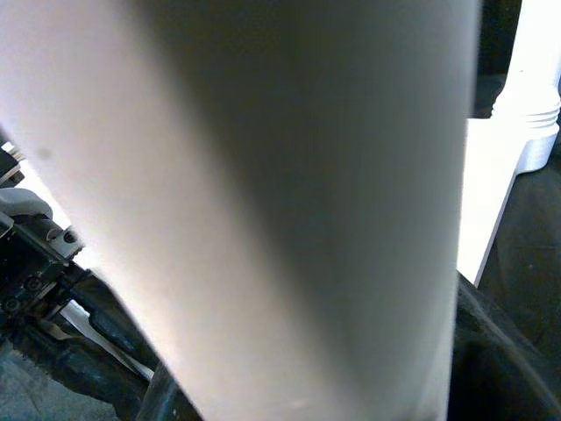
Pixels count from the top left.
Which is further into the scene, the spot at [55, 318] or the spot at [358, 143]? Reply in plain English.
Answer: the spot at [55, 318]
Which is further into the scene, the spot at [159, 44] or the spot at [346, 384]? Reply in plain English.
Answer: the spot at [346, 384]
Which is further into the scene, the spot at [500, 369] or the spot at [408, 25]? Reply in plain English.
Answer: the spot at [500, 369]
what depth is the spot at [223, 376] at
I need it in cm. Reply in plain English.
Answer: The camera is 6.4 cm from the spot at [223, 376].
